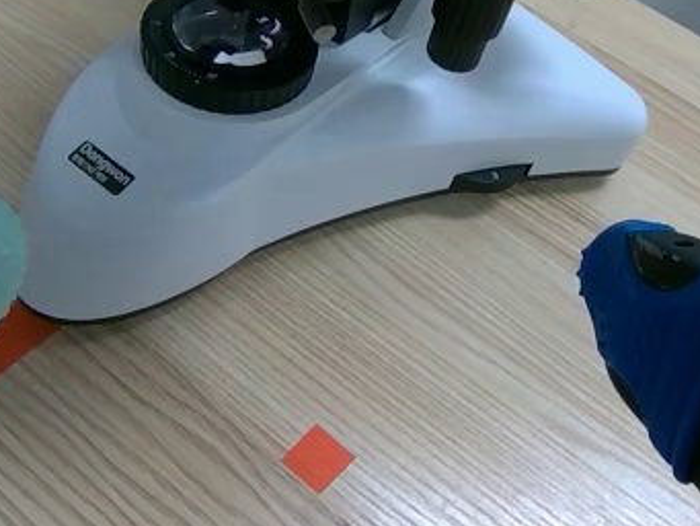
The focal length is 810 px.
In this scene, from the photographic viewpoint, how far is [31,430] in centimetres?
27.4

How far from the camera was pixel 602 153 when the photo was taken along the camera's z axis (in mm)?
396

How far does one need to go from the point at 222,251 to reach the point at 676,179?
260 millimetres

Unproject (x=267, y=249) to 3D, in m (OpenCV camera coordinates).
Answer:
(-0.034, -0.006, 0.341)

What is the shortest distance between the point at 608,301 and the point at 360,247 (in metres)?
0.242

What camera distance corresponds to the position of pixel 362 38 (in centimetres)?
33.0

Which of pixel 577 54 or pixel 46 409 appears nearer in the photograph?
pixel 46 409

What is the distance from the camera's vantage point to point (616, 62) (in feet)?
1.589

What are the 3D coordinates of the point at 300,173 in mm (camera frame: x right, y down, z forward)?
(-18, -34, 301)

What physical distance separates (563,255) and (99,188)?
0.213m

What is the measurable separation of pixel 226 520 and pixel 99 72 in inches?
6.49

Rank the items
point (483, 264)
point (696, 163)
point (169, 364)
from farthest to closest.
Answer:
point (696, 163)
point (483, 264)
point (169, 364)

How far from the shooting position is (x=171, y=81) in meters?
0.279

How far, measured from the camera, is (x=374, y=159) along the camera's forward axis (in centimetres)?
32.3

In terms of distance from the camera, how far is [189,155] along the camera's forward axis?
277mm

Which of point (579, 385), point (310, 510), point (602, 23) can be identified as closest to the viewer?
point (310, 510)

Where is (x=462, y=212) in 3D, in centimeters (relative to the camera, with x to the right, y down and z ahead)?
(5.3, -2.4, 38.0)

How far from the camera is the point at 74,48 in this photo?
387 mm

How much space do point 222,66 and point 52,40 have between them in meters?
0.151

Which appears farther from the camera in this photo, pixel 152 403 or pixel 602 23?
pixel 602 23

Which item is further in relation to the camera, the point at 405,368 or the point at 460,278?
the point at 460,278

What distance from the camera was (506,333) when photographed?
1.120 ft

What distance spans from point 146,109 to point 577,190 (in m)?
0.225
